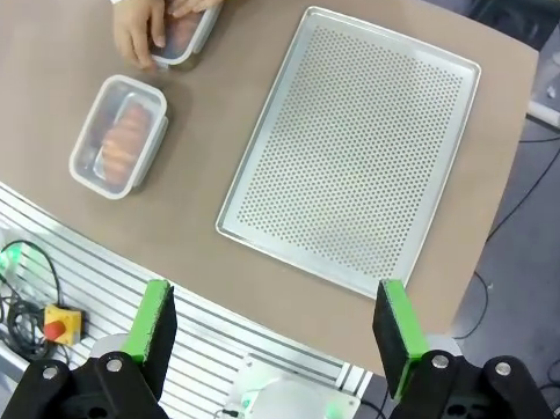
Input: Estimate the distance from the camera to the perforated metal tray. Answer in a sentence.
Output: The camera sees the perforated metal tray at a depth of 25.2 in.
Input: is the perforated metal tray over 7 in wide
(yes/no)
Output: Yes
